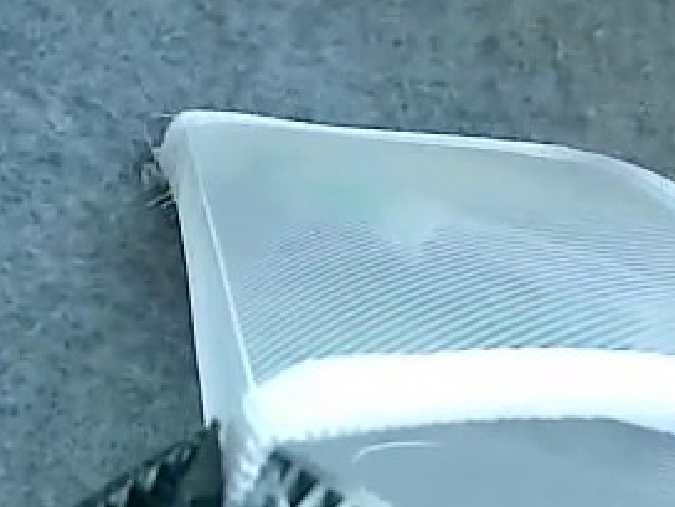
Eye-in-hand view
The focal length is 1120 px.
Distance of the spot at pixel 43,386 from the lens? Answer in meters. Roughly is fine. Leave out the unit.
0.28

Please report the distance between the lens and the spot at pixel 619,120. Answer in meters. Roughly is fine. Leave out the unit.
0.33

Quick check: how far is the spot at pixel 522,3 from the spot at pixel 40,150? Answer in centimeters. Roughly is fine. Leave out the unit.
14

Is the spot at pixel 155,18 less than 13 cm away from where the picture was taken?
no

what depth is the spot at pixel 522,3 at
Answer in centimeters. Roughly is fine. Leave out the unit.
33

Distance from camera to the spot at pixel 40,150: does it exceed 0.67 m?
no

